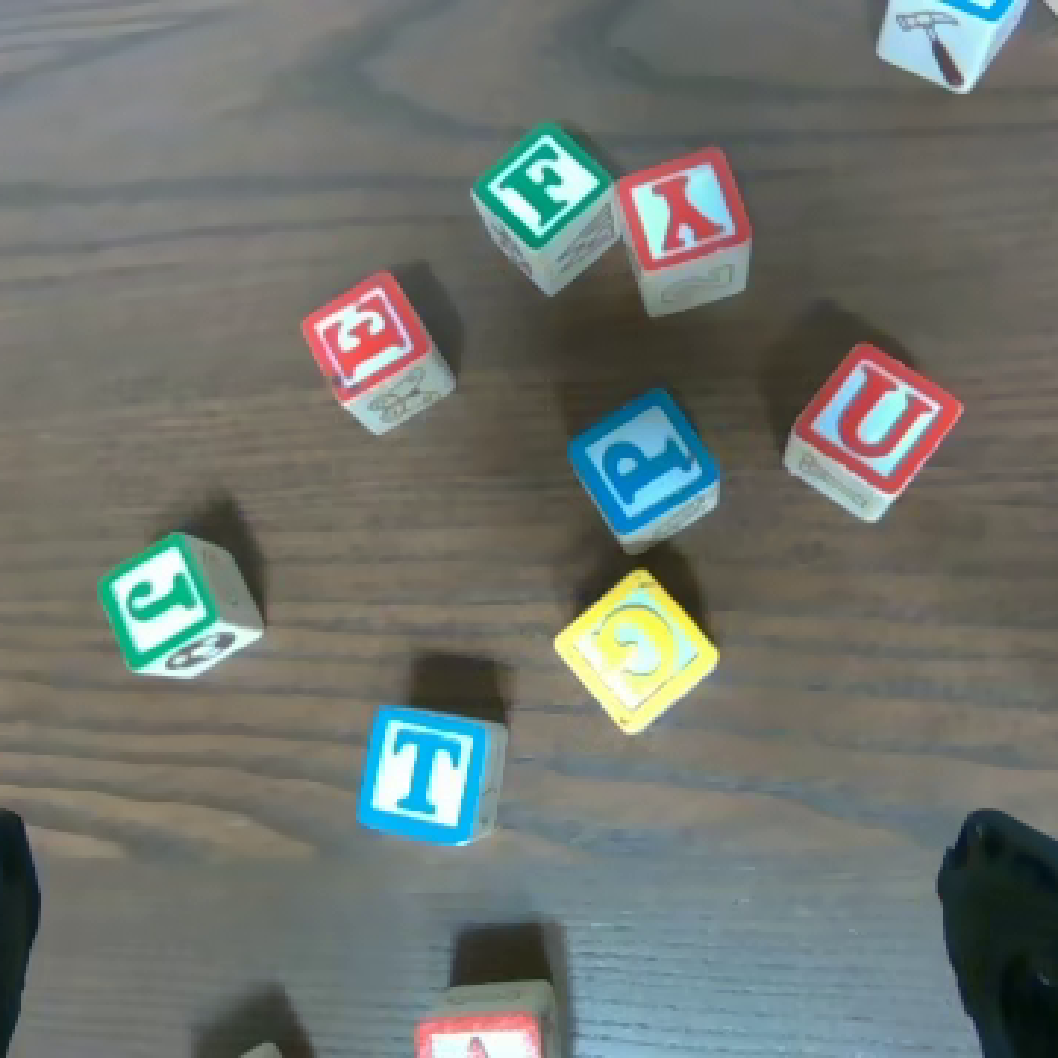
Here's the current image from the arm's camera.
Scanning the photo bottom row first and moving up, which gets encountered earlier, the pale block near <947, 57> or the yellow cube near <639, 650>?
the yellow cube
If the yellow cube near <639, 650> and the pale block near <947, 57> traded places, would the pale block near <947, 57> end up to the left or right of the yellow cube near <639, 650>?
left
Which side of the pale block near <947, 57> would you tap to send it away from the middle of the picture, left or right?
left
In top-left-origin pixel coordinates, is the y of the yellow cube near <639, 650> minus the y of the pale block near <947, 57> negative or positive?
positive
